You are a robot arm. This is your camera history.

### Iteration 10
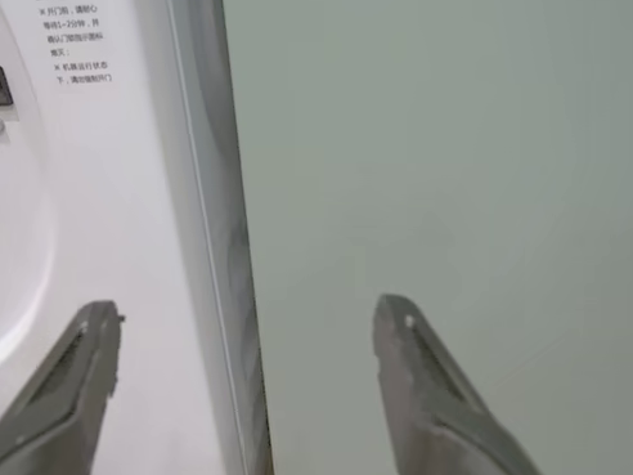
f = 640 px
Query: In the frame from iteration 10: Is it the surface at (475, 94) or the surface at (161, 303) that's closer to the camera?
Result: surface at (475, 94)
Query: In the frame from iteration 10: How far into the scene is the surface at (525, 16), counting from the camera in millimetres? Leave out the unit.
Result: 286

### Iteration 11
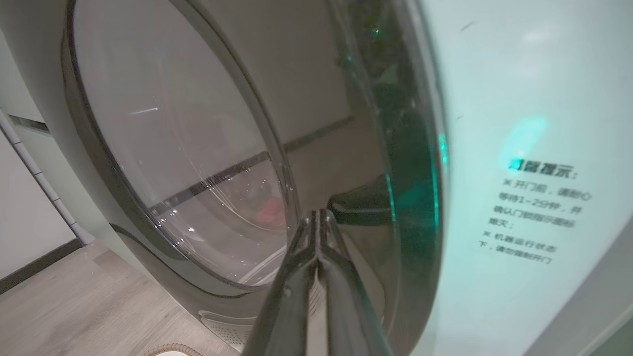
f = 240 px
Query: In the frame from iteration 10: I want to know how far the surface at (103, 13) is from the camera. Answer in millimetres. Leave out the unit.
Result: 281
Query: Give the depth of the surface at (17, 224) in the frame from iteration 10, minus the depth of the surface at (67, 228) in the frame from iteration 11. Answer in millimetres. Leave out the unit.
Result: -490
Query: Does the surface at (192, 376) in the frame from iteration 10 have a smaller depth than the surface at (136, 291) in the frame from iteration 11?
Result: yes
